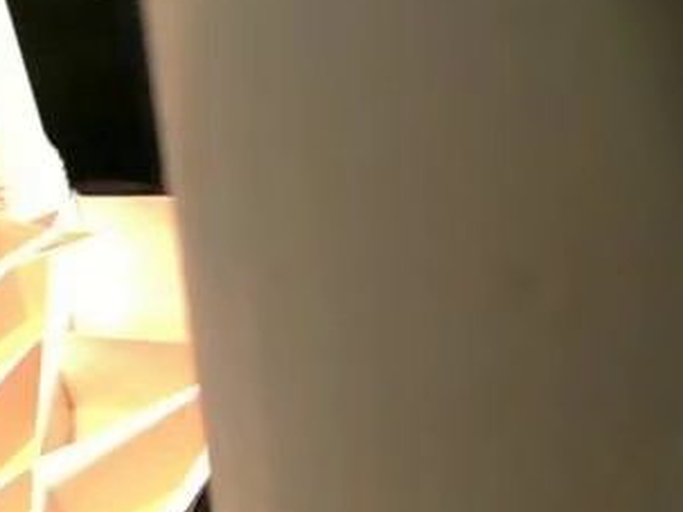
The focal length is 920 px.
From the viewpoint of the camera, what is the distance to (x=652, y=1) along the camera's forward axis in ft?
0.14

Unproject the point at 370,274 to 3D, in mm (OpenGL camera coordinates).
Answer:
(2, -1, -51)

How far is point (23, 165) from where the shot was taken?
0.54 meters

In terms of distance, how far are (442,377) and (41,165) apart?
52.1 centimetres

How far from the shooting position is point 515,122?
4.7 cm

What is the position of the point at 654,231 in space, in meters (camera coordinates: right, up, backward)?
(0.016, 0.001, -0.046)

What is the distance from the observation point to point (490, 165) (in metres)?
0.05

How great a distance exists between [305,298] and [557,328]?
0.049 ft

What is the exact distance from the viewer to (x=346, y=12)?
4.8cm

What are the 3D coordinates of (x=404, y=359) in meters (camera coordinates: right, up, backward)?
(0.004, -0.006, -0.052)

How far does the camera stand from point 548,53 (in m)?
0.05

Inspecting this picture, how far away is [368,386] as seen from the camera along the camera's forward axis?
5.3 cm

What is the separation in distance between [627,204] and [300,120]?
0.02 meters

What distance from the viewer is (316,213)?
0.170 feet

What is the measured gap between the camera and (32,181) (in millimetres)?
542
